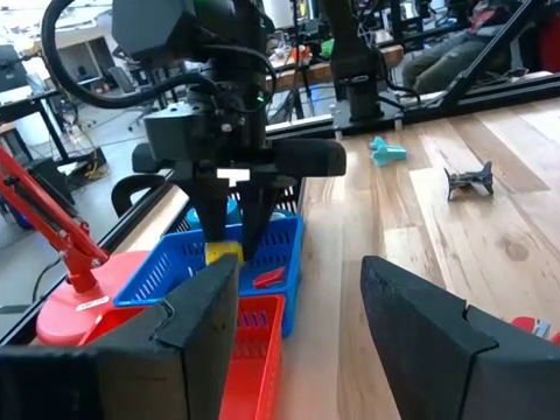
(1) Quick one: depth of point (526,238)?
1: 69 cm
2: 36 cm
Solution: 2
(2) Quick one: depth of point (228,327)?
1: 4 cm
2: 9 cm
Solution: 2
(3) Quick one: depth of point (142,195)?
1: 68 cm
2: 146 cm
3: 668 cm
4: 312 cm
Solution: 1
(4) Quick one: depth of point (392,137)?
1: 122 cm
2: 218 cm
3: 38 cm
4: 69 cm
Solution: 4
